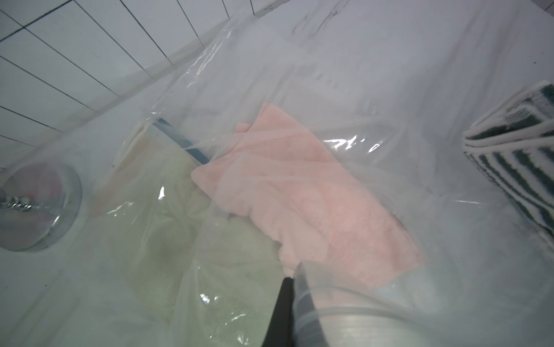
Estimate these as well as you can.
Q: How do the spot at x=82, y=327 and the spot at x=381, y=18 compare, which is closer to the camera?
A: spot at x=82, y=327
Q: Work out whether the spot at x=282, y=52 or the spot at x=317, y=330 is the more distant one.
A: spot at x=282, y=52
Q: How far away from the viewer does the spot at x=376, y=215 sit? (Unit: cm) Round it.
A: 27
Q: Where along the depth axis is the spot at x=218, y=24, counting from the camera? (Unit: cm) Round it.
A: 40
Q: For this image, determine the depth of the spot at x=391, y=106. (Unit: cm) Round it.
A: 33
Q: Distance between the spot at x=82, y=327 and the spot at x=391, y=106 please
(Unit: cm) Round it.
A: 58
